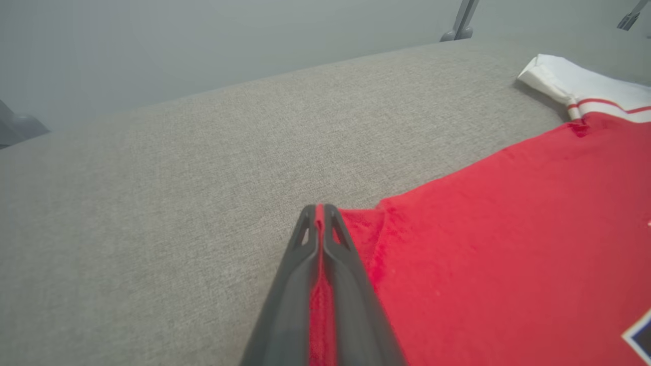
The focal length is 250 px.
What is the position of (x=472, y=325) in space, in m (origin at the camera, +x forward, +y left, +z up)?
(0.107, -0.066, -0.066)

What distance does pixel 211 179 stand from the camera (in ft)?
0.53

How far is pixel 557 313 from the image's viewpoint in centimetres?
11.0

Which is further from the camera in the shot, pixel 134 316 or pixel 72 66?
pixel 72 66

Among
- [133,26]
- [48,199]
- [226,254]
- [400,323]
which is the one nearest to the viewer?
[400,323]

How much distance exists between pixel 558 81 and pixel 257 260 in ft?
0.94

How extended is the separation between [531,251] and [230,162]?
0.18m

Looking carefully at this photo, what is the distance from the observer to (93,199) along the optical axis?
0.15 meters

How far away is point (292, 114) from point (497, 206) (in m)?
0.16

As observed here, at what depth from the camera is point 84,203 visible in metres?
0.15

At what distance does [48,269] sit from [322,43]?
20.56 inches

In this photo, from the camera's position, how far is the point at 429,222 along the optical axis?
13.7cm

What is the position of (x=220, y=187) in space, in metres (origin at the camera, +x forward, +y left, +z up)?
(0.156, 0.065, -0.007)

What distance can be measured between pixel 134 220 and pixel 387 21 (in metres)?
0.59

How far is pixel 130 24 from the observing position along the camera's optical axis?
0.36 m

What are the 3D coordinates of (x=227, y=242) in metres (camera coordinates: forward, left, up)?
(0.133, 0.051, -0.035)

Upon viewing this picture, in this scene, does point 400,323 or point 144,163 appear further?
point 144,163

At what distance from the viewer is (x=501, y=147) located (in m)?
0.18

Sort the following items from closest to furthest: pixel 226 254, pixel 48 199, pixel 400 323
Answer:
pixel 400 323 → pixel 226 254 → pixel 48 199

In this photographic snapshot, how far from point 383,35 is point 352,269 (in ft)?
1.98

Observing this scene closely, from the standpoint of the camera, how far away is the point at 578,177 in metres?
0.16

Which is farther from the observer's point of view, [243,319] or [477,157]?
[477,157]

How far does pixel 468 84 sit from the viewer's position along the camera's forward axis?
0.776ft
